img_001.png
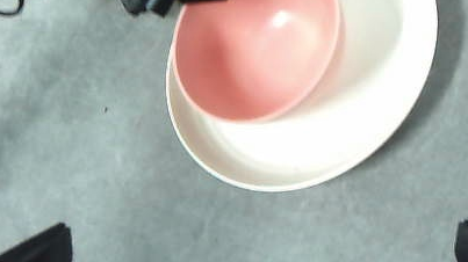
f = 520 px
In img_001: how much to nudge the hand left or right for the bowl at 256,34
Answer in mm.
6 to the left
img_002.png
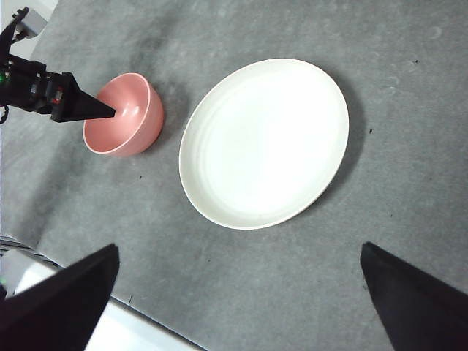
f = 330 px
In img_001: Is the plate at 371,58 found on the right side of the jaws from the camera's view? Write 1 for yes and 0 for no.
1
